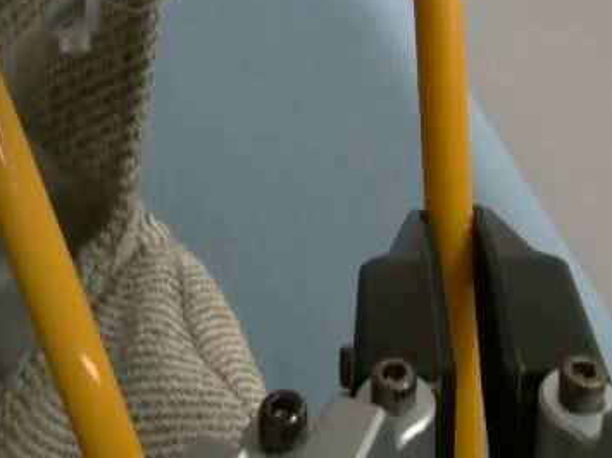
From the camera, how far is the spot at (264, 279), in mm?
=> about 552 millimeters
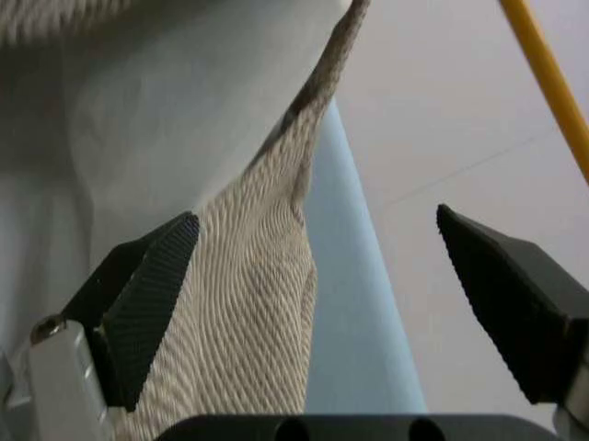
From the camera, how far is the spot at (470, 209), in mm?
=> about 559 millimeters
